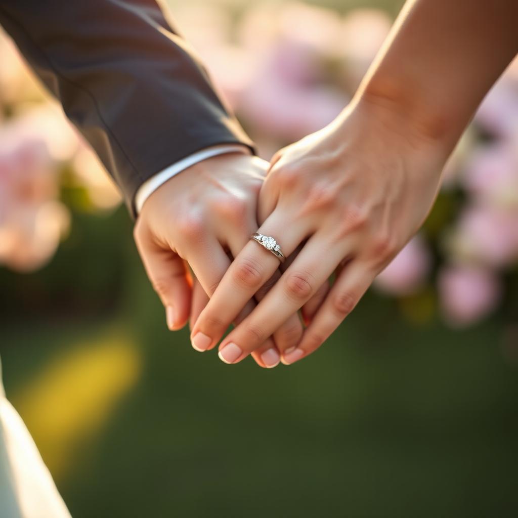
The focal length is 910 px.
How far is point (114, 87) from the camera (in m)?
0.526
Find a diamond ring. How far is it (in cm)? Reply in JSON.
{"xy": [269, 245], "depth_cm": 49.4}
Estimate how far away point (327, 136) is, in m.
0.512
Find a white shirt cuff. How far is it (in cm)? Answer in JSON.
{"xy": [180, 168], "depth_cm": 51.6}
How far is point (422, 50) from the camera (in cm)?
48.0
